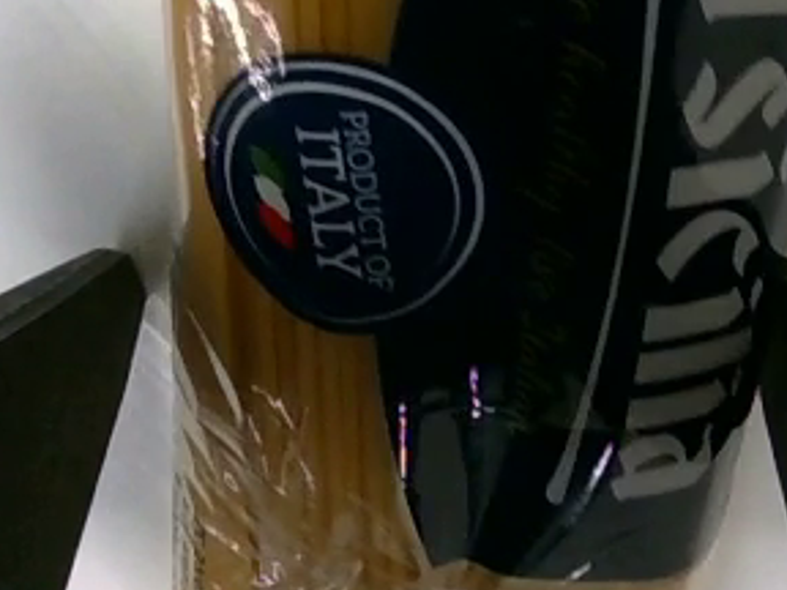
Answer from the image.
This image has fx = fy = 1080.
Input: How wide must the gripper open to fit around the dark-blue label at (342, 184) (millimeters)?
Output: 31 millimeters
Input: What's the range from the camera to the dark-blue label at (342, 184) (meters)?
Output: 0.110 meters
